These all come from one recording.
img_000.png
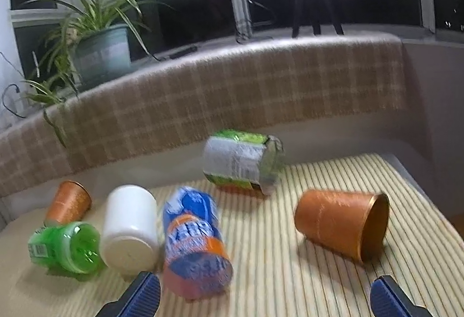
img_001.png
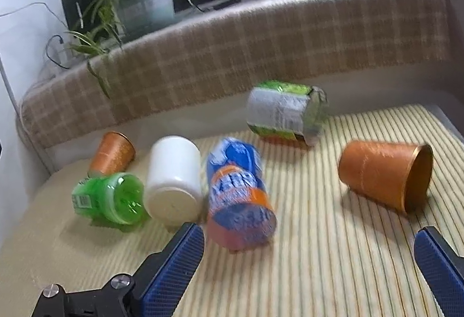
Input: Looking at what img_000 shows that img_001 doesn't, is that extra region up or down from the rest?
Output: up
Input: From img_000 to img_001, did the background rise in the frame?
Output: yes
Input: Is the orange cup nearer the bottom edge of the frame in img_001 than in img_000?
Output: no
